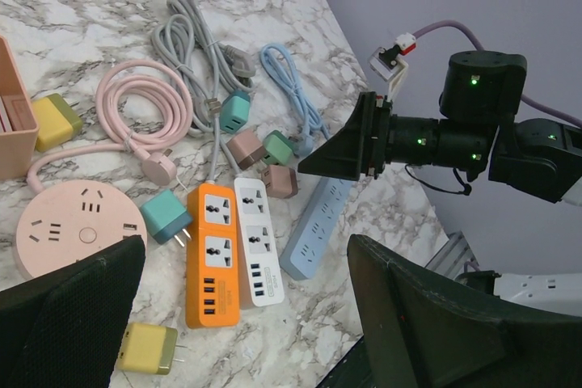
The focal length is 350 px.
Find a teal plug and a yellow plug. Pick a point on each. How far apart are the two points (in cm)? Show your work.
Teal plug: at (237, 104), depth ≈ 46.9 cm
Yellow plug: at (61, 124), depth ≈ 33.4 cm
Offset across the image ≈ 16.9 cm
Depth offset = 46.9 − 33.4 = 13.5 cm
Distance = √(offset across the image² + depth offset²) = √(16.9² + 13.5²) = 21.6 cm
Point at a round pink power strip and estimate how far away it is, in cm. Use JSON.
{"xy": [82, 216], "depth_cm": 31.6}
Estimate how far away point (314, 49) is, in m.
0.72
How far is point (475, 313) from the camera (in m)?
0.07
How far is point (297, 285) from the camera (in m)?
0.48
